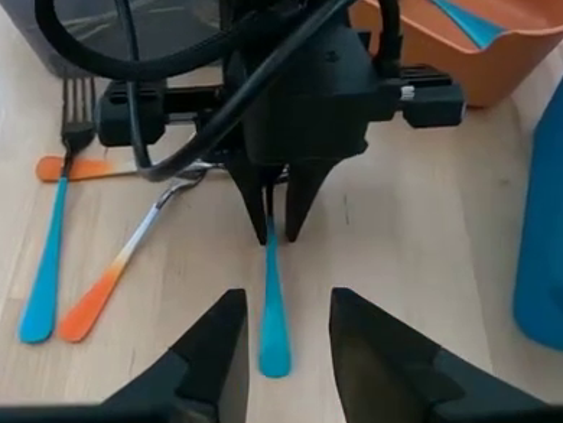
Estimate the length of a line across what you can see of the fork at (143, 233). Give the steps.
Actual size: about 13.1 cm
Edge pixels: (66, 339), (189, 172)
Apparent size = sqrt((189 - 66)^2 + (339 - 172)^2) = 207 px
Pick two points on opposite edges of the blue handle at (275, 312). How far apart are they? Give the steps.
Actual size: about 8.8 cm
Edge pixels: (275, 233), (275, 377)
Apparent size = 377 - 233 = 144 px
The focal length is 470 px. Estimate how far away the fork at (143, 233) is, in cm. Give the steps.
Distance from the camera = focal length * actual size / apparent size = 470 * 13.1 / 207 = 29.7 cm
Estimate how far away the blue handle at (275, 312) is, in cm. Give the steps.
Distance from the camera = focal length * actual size / apparent size = 470 * 8.8 / 144 = 28.7 cm
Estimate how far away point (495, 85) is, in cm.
30.5
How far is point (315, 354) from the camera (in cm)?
26.2
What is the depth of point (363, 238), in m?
0.292
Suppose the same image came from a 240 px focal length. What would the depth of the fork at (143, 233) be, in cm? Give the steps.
Distance from the camera = focal length * actual size / apparent size = 240 * 13.1 / 207 = 15.2 cm
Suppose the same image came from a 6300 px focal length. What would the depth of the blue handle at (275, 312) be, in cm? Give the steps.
Distance from the camera = focal length * actual size / apparent size = 6300 * 8.8 / 144 = 385.0 cm
